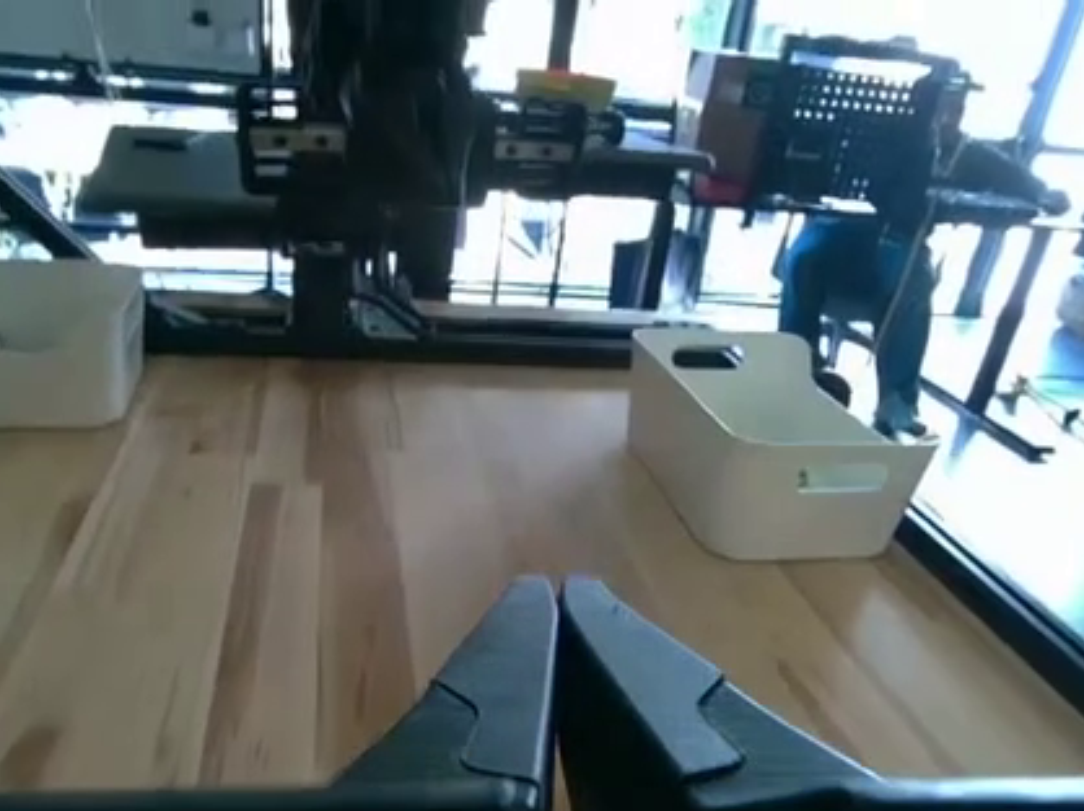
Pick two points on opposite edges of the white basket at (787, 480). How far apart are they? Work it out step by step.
Physical size ≈ 19.6 cm
Edge pixels: (631, 444), (932, 444)
Size in the image = 932 − 631 = 301 px
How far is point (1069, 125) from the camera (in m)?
3.82
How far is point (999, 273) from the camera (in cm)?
367.6
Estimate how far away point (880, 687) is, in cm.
40.7
